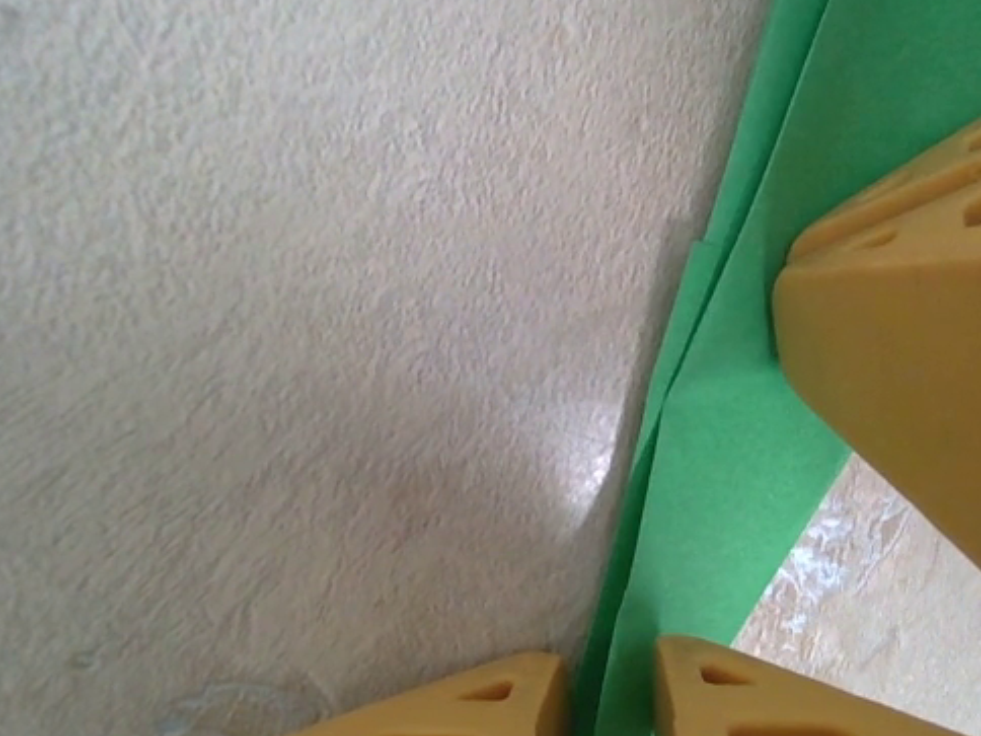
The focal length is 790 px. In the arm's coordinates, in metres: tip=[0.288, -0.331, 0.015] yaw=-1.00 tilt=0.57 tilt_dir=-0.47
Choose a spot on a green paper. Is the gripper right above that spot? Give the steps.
Green paper: pixel (921, 13)
Where the gripper would land: (598, 672)
Error right in the picture ≈ 0.039 m
Error up in the picture ≈ 0.078 m
Picture right, in the arm's axes = (cos(yaw), sin(yaw)) = (cos(-1.00), sin(-1.00)) = (0.540, -0.841)
Picture up, in the arm's axes = (-sin(yaw), cos(yaw)) = (0.841, 0.540)
Move = error right × picture right + error up × picture up = 0.039 × (0.540, -0.841) + 0.078 × (0.841, 0.540) = (0.087, 0.009) m
New position = tip + move = (0.288, -0.331) + (0.087, 0.009) = (0.375, -0.322) m
Distance to move = √(0.087² + 0.009²) = 0.087 m
Lined up (within 0.02 m)? 0.087 ≥ 0.02, so no
